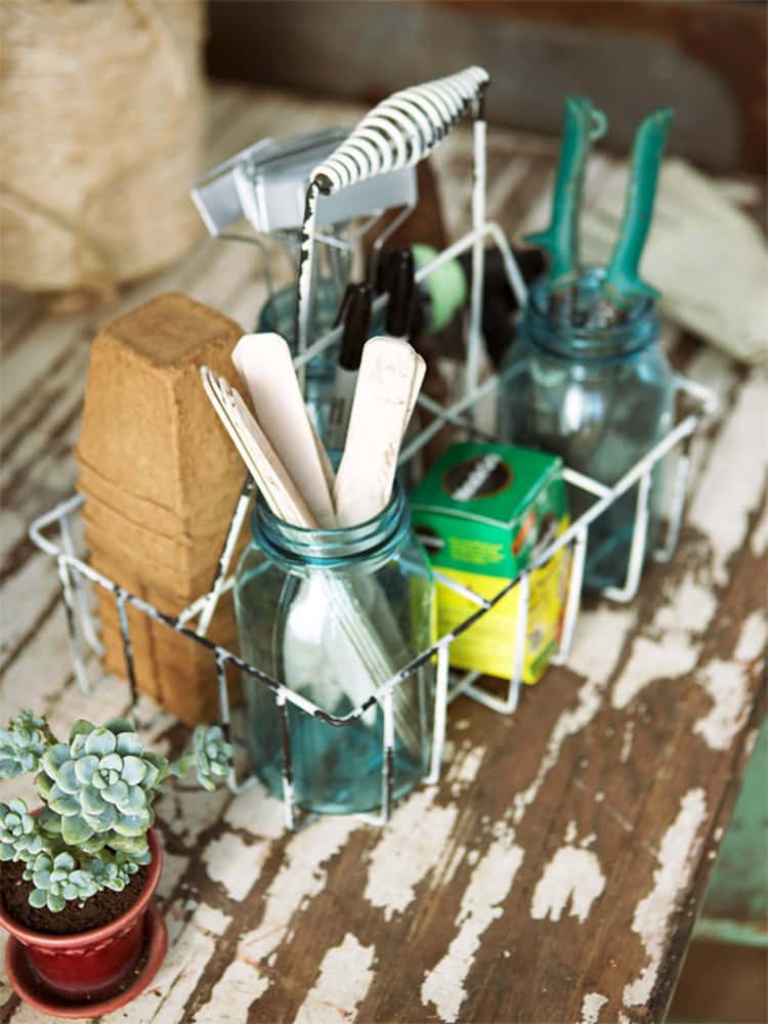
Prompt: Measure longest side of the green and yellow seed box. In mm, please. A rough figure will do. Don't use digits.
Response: one hundred thirty millimetres

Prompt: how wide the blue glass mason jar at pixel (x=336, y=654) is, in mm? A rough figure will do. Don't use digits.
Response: ninety-eight millimetres

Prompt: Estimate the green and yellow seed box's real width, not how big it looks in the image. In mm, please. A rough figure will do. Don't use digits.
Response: seventy-eight millimetres

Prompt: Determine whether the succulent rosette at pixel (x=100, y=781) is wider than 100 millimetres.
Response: no

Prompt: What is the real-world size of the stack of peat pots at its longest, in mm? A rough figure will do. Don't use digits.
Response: two hundred seventeen millimetres

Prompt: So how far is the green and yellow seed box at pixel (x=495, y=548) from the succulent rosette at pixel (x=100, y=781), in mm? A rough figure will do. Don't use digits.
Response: two hundred seventy-eight millimetres

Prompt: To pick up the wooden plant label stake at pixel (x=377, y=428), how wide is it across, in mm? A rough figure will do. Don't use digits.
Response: twenty-six millimetres

